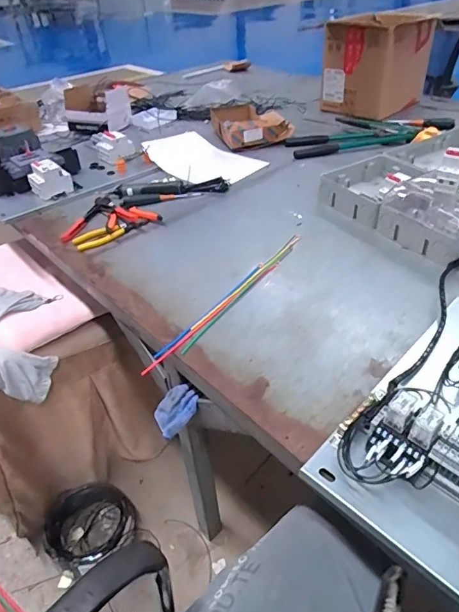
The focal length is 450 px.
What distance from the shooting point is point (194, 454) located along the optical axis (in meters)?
0.87

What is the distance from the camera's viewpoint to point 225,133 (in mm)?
1268

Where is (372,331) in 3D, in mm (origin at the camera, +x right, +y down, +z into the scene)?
(218, 39, 680)

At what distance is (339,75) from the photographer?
1.42 meters

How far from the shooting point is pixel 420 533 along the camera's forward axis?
452 mm

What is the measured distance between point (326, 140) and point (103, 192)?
638 millimetres

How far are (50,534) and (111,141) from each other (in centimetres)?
96.3

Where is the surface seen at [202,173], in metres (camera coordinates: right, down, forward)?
(-0.071, -0.344, 1.156)

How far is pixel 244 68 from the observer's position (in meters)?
1.99

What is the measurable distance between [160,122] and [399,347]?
3.683 ft

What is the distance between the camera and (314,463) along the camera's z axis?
501 mm

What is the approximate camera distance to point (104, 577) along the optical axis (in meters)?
0.43

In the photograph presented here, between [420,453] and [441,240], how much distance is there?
44.9 cm

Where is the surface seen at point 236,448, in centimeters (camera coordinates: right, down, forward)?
(1.8, 36.5, 116.5)

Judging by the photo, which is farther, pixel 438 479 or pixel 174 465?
pixel 174 465

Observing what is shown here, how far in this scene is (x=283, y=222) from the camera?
0.94 m

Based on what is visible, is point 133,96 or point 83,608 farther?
point 133,96

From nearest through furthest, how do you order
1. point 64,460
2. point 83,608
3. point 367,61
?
1. point 83,608
2. point 64,460
3. point 367,61

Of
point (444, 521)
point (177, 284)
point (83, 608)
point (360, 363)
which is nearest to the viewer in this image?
point (83, 608)

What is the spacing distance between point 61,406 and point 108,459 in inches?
9.62

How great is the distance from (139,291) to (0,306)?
362mm

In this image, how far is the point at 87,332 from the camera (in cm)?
95.8

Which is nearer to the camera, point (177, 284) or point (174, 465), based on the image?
point (177, 284)
